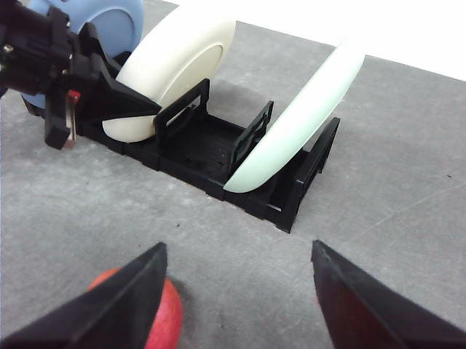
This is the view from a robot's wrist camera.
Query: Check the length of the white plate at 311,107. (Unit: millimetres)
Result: I'd guess 152 mm.
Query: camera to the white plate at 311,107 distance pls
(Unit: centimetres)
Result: I'd say 23.9 cm.
